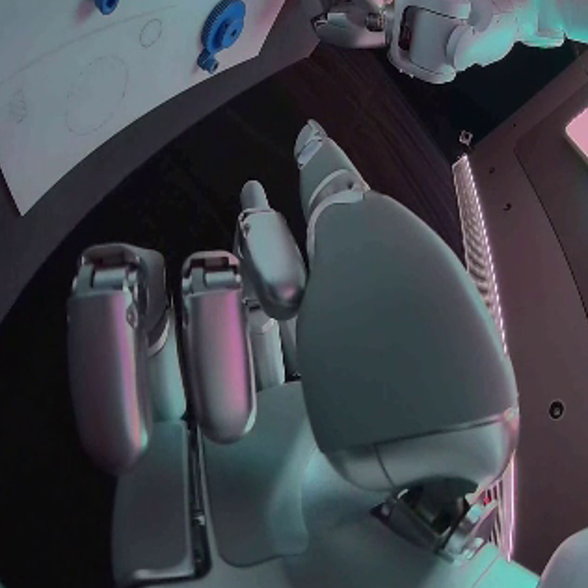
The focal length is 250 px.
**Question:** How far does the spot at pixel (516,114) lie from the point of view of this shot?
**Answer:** 164.5 centimeters

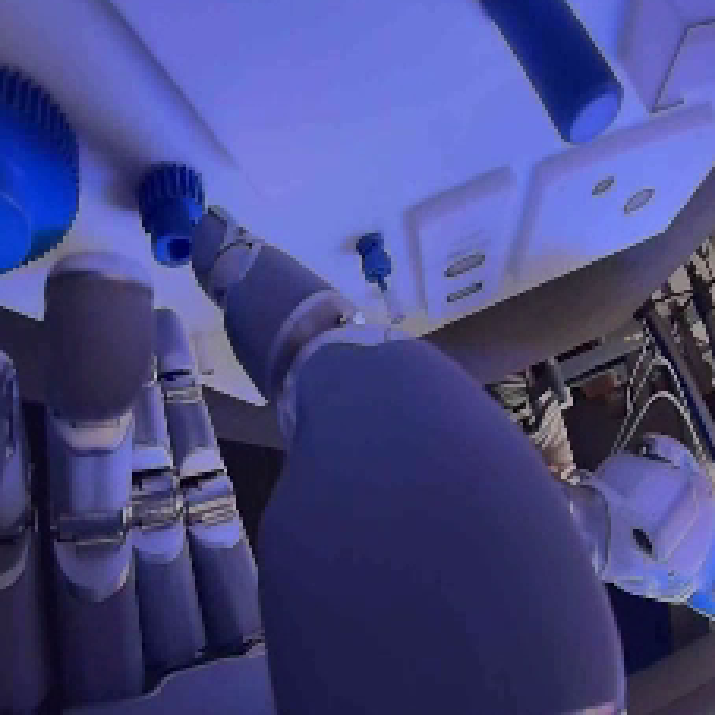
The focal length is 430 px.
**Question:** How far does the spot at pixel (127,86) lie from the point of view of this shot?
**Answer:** 9.0 centimeters

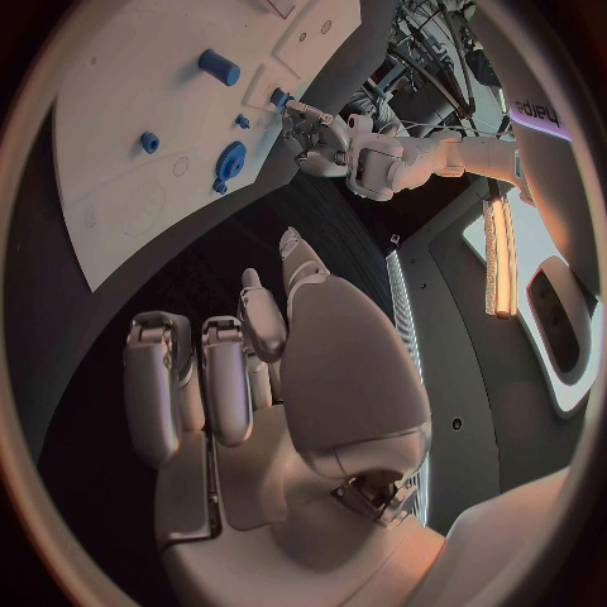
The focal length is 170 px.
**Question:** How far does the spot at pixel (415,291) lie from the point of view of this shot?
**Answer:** 180.2 centimeters

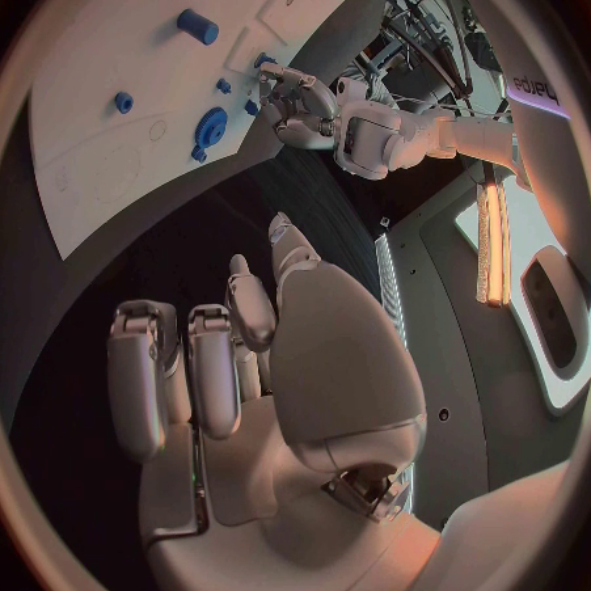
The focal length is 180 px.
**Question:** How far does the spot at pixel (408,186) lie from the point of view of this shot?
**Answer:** 221.3 centimeters

